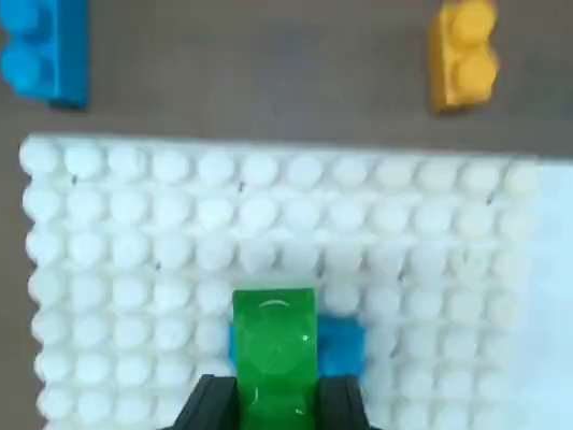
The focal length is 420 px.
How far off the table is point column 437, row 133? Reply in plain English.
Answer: It's 0.0 cm up.
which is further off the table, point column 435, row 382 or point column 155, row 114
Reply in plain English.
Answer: Point column 435, row 382 is higher.
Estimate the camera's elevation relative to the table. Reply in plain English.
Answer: The camera is at 33.5 cm.
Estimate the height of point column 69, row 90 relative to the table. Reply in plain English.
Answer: Its height is 2.4 cm.
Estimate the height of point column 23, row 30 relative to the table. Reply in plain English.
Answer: Its height is 5.5 cm.
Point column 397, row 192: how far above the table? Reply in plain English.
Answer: It's 2.8 cm up.
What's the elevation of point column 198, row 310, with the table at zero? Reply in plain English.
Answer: It's 2.3 cm up.
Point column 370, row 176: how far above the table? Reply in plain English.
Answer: It's 2.9 cm up.
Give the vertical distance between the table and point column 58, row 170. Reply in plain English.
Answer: Its height is 3.2 cm.
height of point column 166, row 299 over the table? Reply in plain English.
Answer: It's 3.2 cm up.
